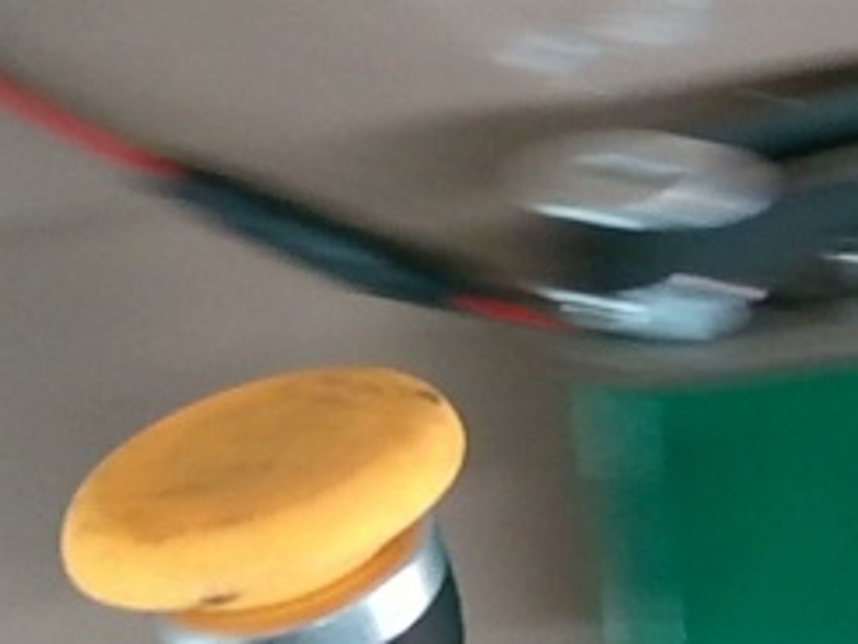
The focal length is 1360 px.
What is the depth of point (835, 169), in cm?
19.1
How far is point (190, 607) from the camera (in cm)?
11.9
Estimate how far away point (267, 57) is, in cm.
23.3
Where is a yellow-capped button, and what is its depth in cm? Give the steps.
Position in the image: (246, 505)
Edges: (63, 557), (465, 433)
Span in pixels = √((465 − 63)² + (557 − 433)²) = 421 px
Actual span ≈ 3.8 cm
Depth = focal length × actual span / span in pixels = 1360 × 3.8 / 421 = 12.3 cm
